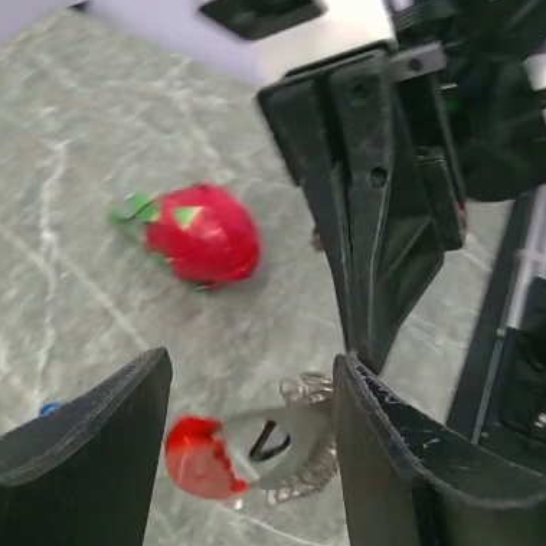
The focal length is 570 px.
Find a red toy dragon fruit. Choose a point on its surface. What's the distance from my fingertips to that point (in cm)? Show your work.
Where the fingertips would meet: pixel (249, 364), depth ≈ 14.9 cm
Red toy dragon fruit: pixel (195, 225), depth ≈ 49.7 cm
Ahead = object depth - fingertip depth = 49.7 - 14.9 = 34.8 cm
Right of the fingertips ≈ -6.1 cm
Down from the fingertips ≈ -8.1 cm
Straight-line distance = sqrt(ahead^2 + right^2 + down^2) = sqrt(34.8^2 + (-6.1)^2 + (-8.1)^2) = 36.2 cm
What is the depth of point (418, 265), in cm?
26.0
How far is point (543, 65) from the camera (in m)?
0.31
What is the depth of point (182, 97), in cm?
74.6
